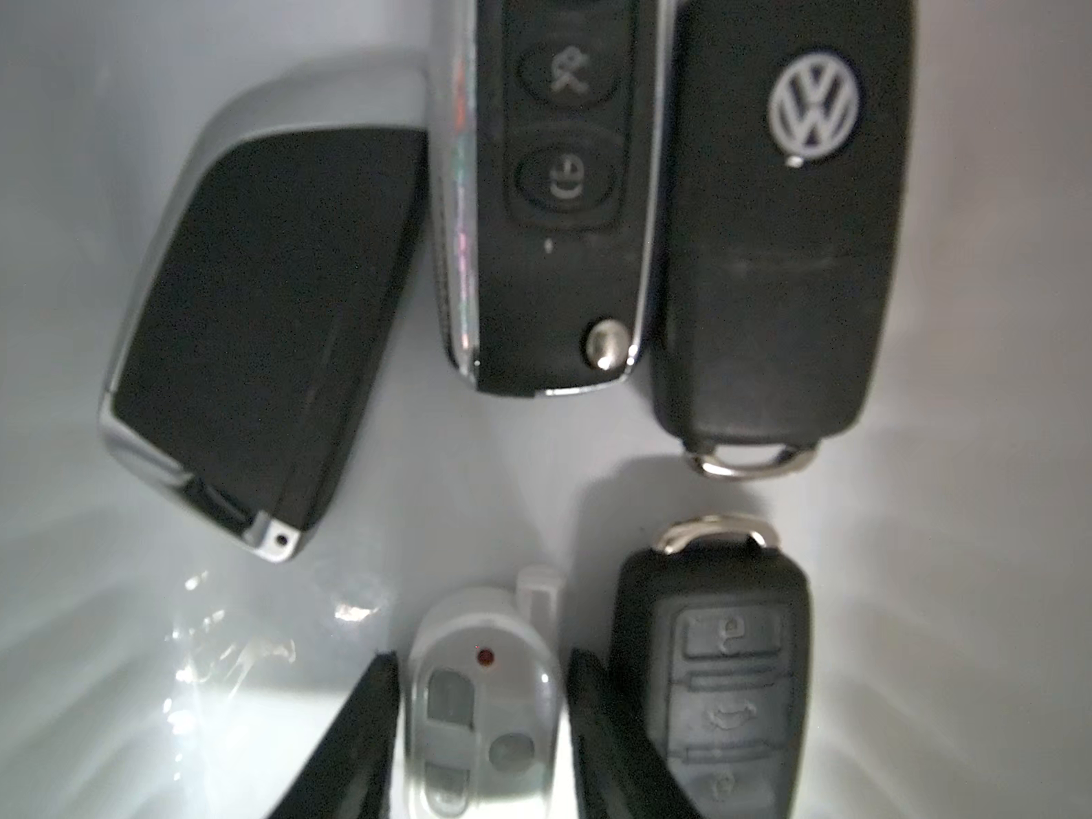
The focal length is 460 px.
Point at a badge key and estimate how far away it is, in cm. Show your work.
Location: (782, 236)
Edges: (666, 214), (898, 231)
Size in the image = sqrt((898 - 666)^2 + (231 - 214)^2) = 233 px
Actual size ≈ 3.3 cm
Distance from the camera = focal length * actual size / size in the image = 460 * 3.3 / 233 = 6.5 cm
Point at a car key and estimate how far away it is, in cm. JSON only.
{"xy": [486, 721], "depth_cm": 8.0}
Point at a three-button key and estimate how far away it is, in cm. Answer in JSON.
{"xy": [710, 686], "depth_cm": 7.9}
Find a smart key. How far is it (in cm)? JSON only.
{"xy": [267, 335], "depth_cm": 7.4}
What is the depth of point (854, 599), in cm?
9.3
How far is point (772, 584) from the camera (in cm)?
7.8
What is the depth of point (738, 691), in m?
0.079
